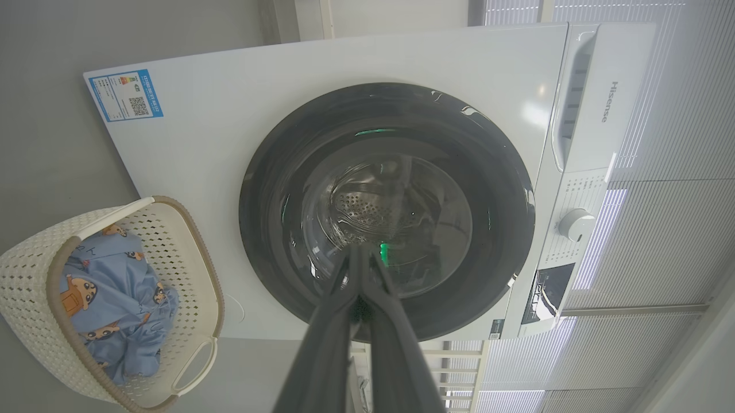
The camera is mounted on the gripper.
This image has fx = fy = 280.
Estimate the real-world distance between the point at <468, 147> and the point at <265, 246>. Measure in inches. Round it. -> 14 inches.
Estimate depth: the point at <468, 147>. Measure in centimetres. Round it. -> 41 centimetres.
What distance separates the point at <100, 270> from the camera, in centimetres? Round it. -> 38 centimetres.
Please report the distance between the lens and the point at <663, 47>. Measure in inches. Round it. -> 50 inches.
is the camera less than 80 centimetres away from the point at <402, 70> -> Yes.
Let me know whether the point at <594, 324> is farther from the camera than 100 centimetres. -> Yes.
